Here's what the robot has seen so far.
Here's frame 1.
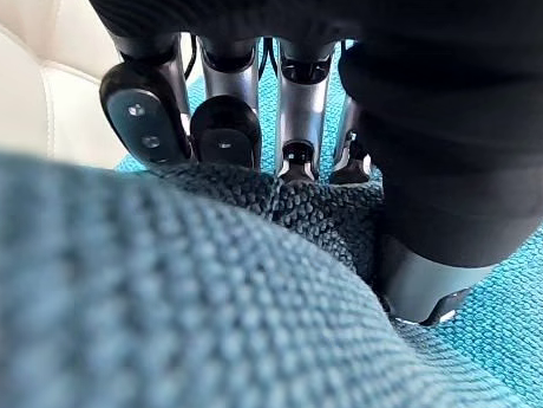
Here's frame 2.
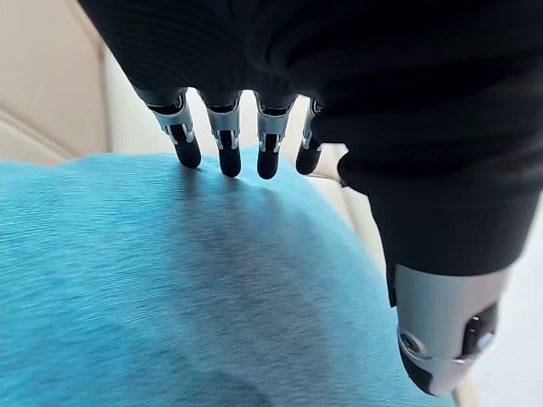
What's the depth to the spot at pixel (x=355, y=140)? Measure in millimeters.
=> roughly 61 millimeters
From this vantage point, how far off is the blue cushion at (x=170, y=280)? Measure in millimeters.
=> roughly 127 millimeters
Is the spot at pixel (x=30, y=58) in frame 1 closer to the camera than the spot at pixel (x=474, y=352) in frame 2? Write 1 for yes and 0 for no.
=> 0
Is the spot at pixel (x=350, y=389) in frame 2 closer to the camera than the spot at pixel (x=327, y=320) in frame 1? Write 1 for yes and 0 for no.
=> 0
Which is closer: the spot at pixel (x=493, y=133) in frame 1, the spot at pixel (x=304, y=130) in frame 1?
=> the spot at pixel (x=493, y=133) in frame 1
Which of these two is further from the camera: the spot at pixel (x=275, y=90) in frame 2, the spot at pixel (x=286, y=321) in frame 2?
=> the spot at pixel (x=286, y=321) in frame 2
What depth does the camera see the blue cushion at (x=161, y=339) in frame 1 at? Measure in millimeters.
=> roughly 47 millimeters
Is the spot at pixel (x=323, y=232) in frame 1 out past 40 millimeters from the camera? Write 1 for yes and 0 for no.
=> 1
